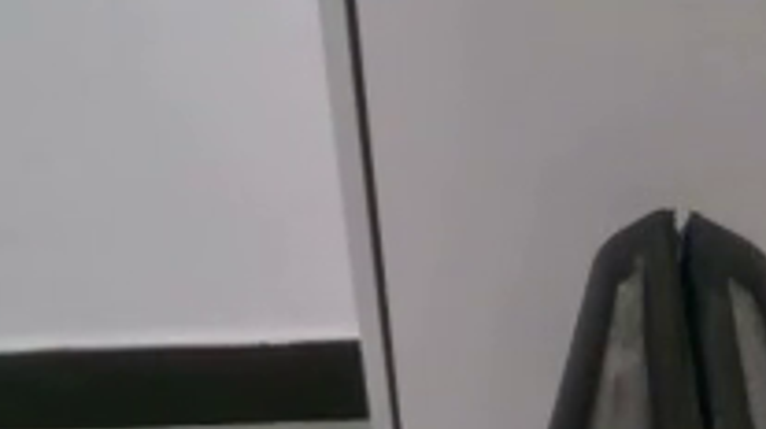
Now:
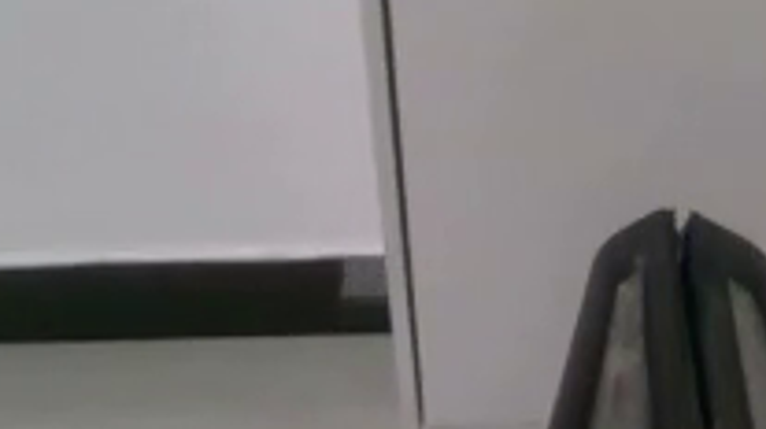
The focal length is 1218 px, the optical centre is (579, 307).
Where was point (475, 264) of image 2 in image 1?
[470, 407]
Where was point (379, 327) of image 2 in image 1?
[367, 416]
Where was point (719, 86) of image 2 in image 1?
[760, 210]
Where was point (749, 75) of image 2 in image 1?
out of view
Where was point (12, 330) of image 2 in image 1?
out of view
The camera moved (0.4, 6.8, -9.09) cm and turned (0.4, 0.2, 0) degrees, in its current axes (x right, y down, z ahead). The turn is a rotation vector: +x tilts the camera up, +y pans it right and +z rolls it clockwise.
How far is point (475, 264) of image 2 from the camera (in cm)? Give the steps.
Match in image 1: (470, 407)
Lens distortion: small
Without the rotation = (470, 407) rotated by (-0.4, -0.2, 0) degrees = (466, 416)
Disparity in y = 416 - 264 = 152 px
Pixels from centre = 416 - 307 = 109 px
Depth = (focal length * move down - pixels from centre * move ahead) / disparity = (1218 * 6.8 - 109 * (-9.09)) / 152 = (8282.4 - (-990.81)) / 152 = 9273.21 / 152 = 61.0 cm
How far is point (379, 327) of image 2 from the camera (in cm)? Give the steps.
Match in image 1: (367, 416)
Lens distortion: small
Without the rotation = (367, 416) rotated by (-0.4, -0.2, 0) degrees = (362, 425)
Disparity in y = 425 - 327 = 98 px
Pixels from centre = 425 - 307 = 118 px
Depth = (focal length * move down - pixels from centre * move ahead) / disparity = (1218 * 6.8 - 118 * (-9.09)) / 98 = (8282.4 - (-1072.62)) / 98 = 9355.02 / 98 = 95.5 cm
